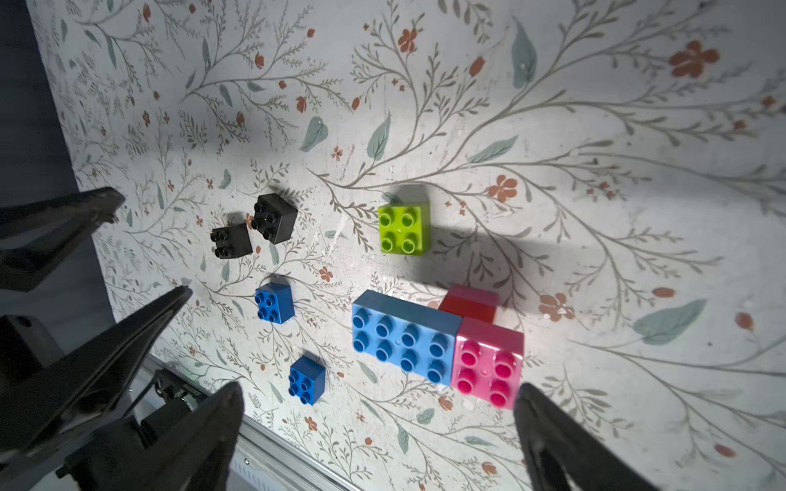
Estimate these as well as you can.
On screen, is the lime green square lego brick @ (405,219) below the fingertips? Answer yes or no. No.
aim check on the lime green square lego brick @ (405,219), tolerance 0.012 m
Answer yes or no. No.
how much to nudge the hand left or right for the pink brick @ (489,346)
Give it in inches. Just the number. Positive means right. +2.1
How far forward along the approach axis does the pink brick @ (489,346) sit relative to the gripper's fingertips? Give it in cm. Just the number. 3.7
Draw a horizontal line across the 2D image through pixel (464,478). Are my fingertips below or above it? Above.
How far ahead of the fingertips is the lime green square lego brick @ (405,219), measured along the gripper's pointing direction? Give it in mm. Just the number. 106
